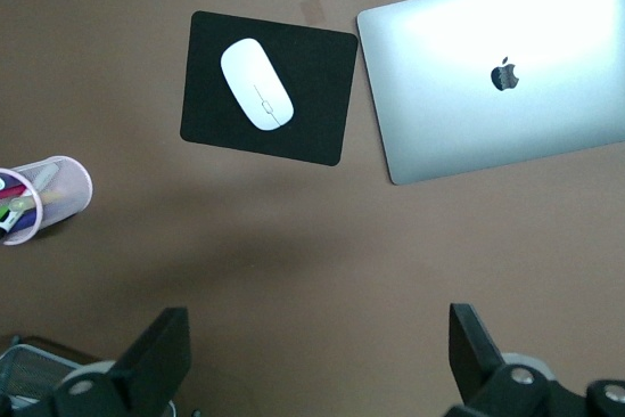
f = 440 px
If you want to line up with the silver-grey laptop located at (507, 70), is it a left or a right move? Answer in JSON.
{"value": "right"}
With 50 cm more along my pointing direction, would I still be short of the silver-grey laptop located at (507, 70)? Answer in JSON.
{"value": false}
